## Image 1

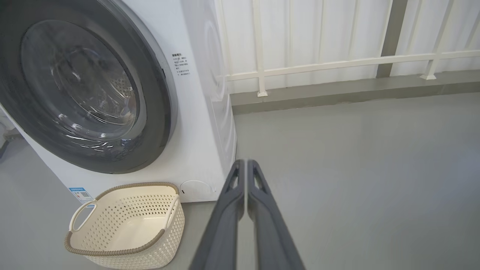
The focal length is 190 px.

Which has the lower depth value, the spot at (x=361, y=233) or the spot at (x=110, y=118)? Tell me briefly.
The spot at (x=361, y=233).
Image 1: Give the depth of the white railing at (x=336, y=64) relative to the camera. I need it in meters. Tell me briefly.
1.167 m from the camera.
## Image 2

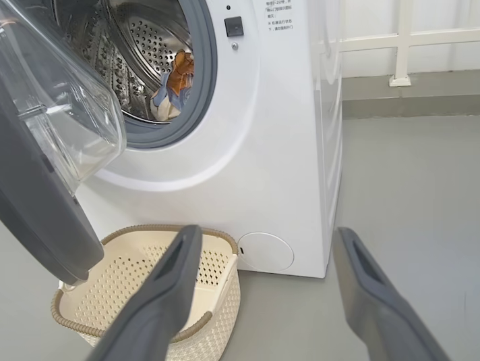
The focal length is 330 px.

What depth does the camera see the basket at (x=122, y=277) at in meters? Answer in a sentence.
The depth is 0.643 m.
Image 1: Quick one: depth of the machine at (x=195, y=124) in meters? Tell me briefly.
Around 0.468 m.
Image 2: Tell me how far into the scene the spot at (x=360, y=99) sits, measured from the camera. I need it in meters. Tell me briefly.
Looks like 1.089 m.
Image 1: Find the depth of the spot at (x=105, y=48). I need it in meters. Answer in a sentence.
I'd say 0.401 m.
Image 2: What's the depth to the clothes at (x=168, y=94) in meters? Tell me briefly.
Estimated at 0.597 m.
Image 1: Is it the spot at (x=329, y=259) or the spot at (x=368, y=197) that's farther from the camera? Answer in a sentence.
That's the spot at (x=368, y=197).
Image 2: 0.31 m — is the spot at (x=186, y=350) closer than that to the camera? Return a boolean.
False
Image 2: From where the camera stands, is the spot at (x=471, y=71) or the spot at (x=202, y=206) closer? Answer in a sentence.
Pretty sure it's the spot at (x=202, y=206).
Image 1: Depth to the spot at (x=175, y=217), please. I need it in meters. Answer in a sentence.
Its depth is about 0.487 m.
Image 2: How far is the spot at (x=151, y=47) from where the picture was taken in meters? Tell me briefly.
Roughly 0.723 m from the viewpoint.
